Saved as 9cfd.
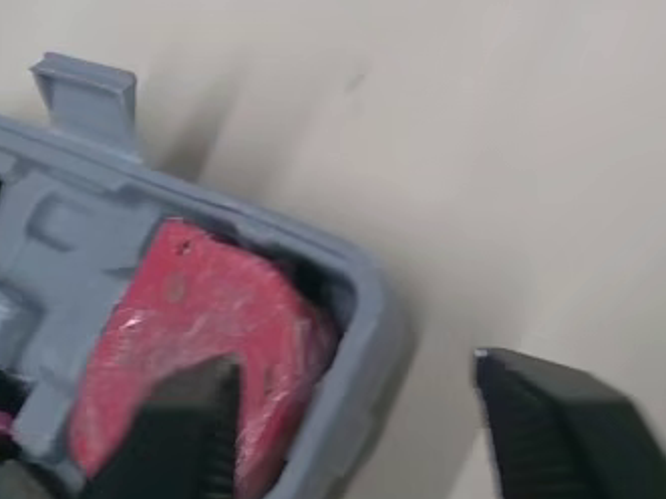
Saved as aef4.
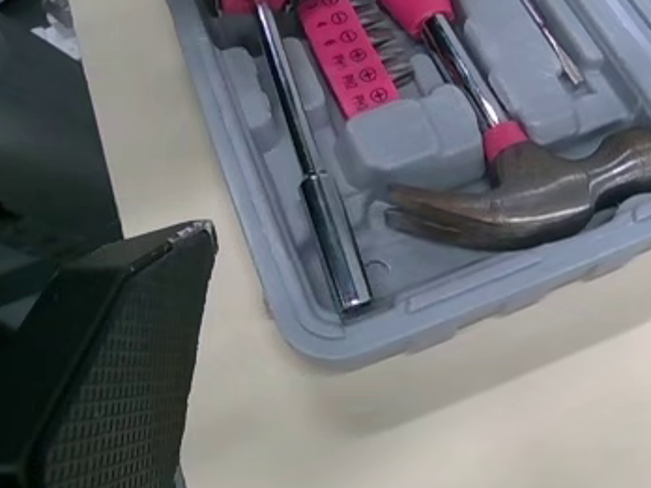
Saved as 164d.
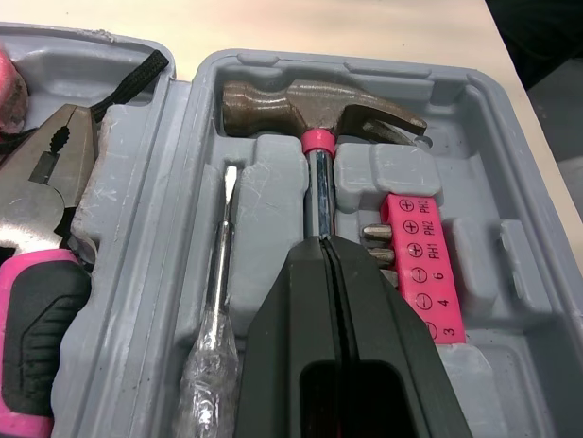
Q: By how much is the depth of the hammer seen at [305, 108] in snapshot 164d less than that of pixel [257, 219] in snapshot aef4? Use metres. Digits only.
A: 0.067
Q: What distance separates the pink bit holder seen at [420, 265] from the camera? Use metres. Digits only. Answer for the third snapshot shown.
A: 0.098
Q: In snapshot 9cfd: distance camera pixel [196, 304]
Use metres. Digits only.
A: 0.164
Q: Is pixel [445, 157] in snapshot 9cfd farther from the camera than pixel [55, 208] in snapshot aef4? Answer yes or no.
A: no
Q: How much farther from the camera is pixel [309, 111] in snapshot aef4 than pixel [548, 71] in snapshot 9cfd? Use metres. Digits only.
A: 0.036
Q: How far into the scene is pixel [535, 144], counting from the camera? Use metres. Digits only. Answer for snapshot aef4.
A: 0.194
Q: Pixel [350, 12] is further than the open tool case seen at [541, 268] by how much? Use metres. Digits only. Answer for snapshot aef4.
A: 0.041
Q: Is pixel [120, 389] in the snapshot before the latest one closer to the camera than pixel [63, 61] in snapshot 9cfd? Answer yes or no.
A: yes
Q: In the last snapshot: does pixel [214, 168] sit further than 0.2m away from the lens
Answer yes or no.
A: no
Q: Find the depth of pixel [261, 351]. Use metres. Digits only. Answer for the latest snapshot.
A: 0.062
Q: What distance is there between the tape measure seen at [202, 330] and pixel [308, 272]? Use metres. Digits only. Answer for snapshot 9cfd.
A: 0.025
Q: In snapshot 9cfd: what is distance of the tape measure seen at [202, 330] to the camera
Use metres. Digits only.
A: 0.160
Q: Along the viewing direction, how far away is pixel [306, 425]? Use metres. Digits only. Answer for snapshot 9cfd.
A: 0.145
